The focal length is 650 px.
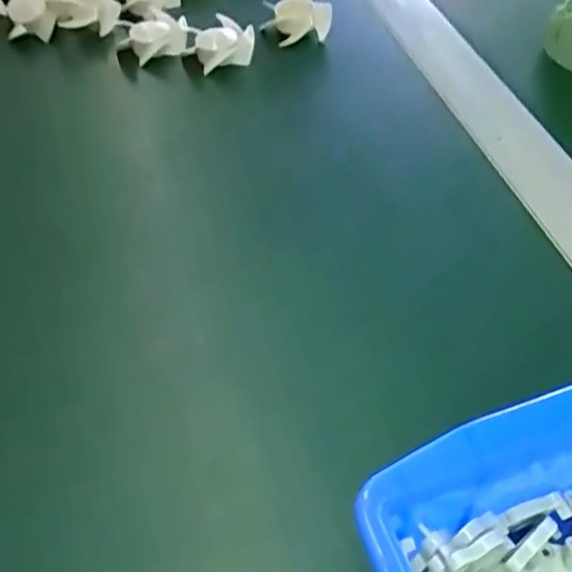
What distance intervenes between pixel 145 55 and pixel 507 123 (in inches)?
8.37

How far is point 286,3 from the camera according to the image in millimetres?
388

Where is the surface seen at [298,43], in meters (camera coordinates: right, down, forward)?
(0.008, -0.147, 0.394)

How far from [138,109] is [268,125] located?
0.078 m

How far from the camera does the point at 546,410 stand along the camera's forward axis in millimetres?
194

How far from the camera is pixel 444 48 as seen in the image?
0.403 metres

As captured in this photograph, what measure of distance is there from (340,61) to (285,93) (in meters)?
0.042

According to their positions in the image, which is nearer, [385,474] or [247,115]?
[385,474]

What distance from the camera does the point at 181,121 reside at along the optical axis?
387 millimetres

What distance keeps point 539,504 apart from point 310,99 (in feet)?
0.872

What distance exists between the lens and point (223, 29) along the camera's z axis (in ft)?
1.238

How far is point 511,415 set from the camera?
19.3cm

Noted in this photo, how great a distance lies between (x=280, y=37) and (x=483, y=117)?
0.430ft

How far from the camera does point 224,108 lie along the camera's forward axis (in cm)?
38.4

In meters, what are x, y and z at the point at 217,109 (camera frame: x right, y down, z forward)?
(-0.040, -0.104, 0.384)

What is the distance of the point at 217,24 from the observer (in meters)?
0.385

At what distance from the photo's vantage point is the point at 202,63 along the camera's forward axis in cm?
38.1

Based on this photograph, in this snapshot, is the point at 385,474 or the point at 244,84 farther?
the point at 244,84

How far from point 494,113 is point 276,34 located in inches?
5.51

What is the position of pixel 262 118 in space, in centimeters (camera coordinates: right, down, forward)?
(-1.4, -10.0, 39.0)
